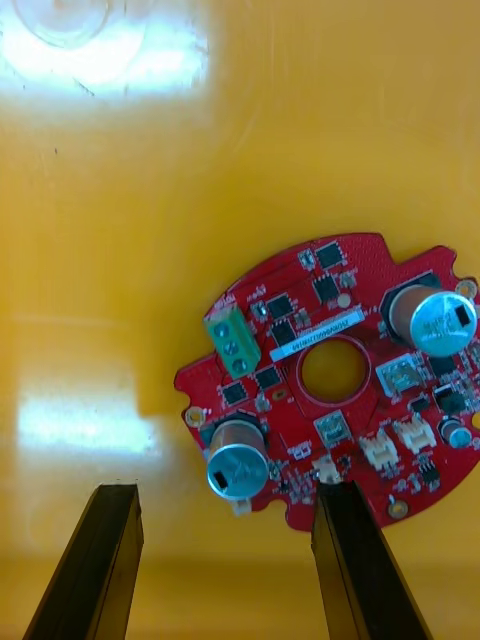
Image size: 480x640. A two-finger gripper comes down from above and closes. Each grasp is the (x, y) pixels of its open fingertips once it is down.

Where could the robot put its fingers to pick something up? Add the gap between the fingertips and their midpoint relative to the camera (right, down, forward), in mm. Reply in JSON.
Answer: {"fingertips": [[372, 396], [414, 476]], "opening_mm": 29, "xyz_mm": [47, 37, 113]}

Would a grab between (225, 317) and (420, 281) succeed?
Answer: No

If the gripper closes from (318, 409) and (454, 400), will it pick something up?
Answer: No

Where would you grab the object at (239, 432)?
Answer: [[174, 445], [305, 448]]

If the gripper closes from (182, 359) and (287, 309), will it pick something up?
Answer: Yes

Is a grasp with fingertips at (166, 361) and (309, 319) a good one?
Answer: Yes

